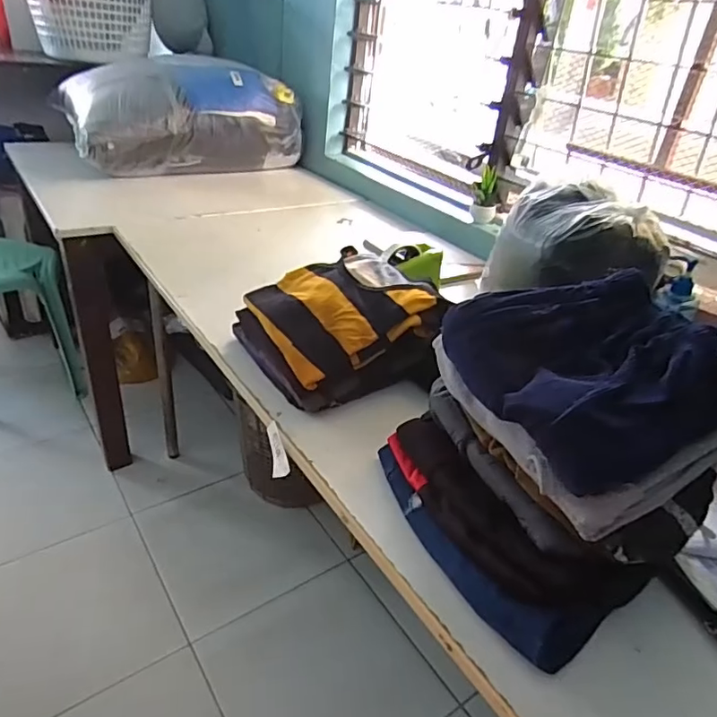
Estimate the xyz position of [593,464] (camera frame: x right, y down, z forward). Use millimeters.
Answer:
(174, 78, 402)

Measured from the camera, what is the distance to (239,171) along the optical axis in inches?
62.01

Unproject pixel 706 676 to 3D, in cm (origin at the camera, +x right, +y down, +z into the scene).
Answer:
(30.2, 27.6, 47.3)

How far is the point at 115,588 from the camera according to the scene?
1.244 meters

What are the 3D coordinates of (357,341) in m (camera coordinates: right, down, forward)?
(-0.002, -0.023, 0.708)

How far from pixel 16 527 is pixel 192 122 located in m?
1.238

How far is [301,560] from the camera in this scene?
1.256 meters

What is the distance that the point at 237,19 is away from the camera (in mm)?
1693

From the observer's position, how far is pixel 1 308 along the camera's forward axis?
193.5 cm

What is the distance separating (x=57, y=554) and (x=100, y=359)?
47.3cm

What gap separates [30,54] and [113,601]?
1789mm

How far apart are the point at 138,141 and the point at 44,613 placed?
112.8 cm

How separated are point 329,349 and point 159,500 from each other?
97.1 cm

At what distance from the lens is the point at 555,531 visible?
46.6 cm

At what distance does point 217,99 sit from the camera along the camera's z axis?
4.768 feet

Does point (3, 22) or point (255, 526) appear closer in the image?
point (255, 526)

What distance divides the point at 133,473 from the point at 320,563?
0.618 m

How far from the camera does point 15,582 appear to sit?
1.226 meters

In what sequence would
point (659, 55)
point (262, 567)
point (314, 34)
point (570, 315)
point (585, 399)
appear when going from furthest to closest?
point (314, 34), point (262, 567), point (659, 55), point (570, 315), point (585, 399)

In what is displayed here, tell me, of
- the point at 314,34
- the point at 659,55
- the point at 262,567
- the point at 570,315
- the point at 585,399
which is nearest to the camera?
the point at 585,399

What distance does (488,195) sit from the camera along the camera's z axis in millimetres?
1198

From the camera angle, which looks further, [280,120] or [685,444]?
[280,120]
